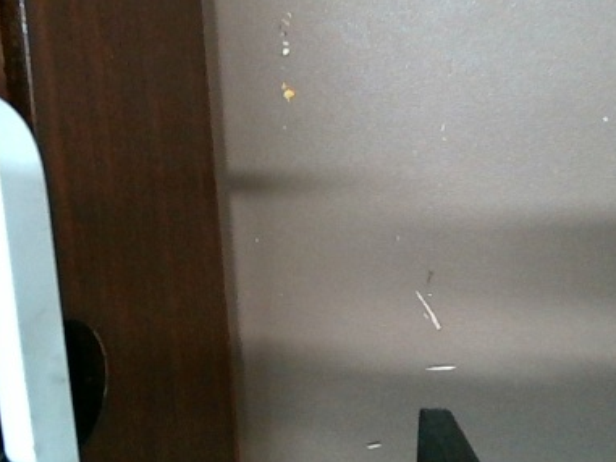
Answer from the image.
(1) From where the camera sits, does the spot near (18, 323) lie nearer than the spot at pixel (505, 375)? Yes or no?
Solution: yes
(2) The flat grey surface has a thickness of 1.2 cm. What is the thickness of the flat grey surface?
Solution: The flat grey surface is 1.2 cm thick.
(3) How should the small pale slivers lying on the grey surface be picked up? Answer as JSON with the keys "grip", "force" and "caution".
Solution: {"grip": "pinch one sliver at a time with the fingertips", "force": "light", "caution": "they are thin and may snap or slide, so avoid pressing hard on the surface"}
(4) Check whether the distance from the camera to the spot at pixel (611, 448) exceeds 11 cm. Yes or no?
Solution: yes
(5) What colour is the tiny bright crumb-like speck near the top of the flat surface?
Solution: Yellow-orange
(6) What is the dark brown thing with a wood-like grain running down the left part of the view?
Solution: It is a dark brown panel or board that looks like wood.
